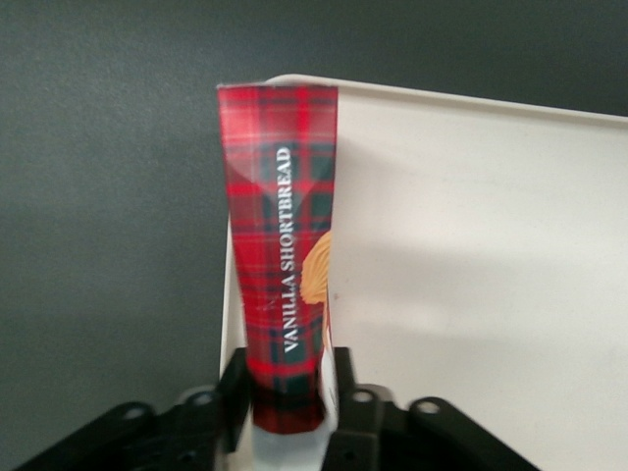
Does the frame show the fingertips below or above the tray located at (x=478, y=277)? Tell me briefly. In the frame, the fingertips are below the tray located at (x=478, y=277).
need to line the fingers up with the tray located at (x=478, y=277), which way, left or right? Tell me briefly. From the hand's current position, the tray located at (x=478, y=277) is to the right.
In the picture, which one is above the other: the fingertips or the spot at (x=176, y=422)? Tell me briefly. The fingertips appear above the spot at (x=176, y=422) in the picture.
